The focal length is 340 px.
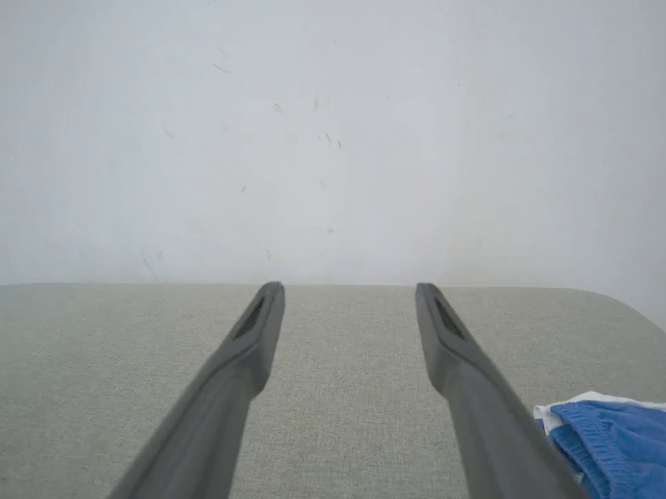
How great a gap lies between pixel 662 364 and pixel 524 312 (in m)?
0.139

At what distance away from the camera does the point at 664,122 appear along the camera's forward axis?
1.553ft

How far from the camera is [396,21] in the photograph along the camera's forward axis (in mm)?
481

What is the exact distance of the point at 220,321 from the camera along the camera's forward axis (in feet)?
1.359

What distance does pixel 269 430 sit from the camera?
0.268 metres

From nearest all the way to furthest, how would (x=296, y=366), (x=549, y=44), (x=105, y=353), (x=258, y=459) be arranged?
1. (x=258, y=459)
2. (x=296, y=366)
3. (x=105, y=353)
4. (x=549, y=44)

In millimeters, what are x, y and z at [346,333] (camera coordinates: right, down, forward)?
(15, 93, 377)

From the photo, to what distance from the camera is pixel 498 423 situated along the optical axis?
0.061 meters

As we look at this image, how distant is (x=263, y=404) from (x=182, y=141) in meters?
0.490

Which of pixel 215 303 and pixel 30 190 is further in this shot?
pixel 30 190

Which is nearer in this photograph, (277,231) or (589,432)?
(589,432)

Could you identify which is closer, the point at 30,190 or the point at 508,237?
the point at 508,237

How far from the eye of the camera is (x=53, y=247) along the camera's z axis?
2.441 feet

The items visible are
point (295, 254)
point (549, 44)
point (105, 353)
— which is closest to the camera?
point (105, 353)

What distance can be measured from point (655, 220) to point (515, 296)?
1.078 ft

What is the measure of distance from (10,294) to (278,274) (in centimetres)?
42.2

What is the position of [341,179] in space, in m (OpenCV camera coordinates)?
(0.015, -0.120, 0.588)

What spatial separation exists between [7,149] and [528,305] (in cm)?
94.7

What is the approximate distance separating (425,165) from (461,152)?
6.0 centimetres

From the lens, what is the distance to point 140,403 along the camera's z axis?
0.984 ft

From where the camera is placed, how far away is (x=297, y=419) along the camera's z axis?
10.82 inches

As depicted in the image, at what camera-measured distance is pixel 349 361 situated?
0.334m

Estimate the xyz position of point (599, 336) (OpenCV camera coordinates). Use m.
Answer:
(0.301, 0.099, 0.366)
